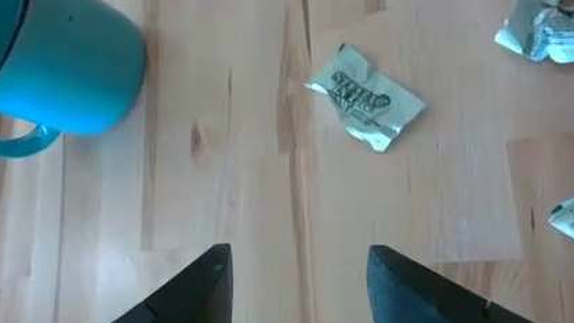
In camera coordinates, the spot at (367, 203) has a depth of 215 millimeters.
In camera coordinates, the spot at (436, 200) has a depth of 199 millimeters.
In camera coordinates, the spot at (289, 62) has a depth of 258 millimeters.
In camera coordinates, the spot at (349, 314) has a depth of 207 millimeters.
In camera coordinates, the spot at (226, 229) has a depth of 254 millimeters.
